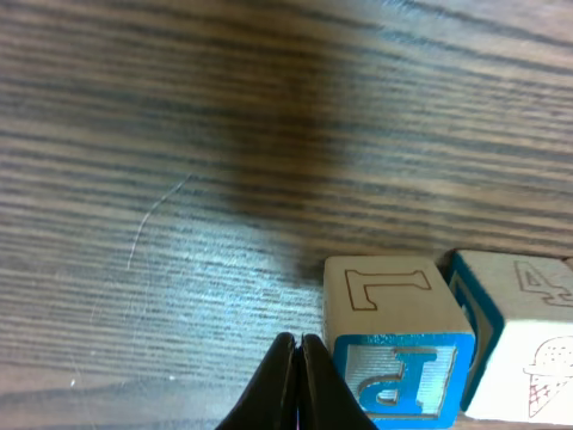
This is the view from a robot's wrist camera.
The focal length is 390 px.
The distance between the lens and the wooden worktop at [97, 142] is 0.093m.
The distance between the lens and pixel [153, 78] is 0.087m.
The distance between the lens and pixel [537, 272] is 0.096m.
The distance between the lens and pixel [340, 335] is 0.080m.
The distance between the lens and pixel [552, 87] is 0.086m.
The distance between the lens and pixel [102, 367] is 0.125m.
